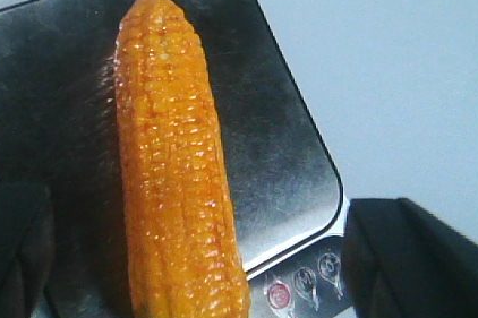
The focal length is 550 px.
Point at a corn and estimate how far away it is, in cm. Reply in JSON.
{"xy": [188, 285], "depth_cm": 18.5}
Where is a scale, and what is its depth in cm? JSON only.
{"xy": [23, 70], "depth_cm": 22.2}
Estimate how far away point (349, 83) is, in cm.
31.1
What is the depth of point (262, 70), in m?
0.255
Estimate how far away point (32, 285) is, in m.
0.096
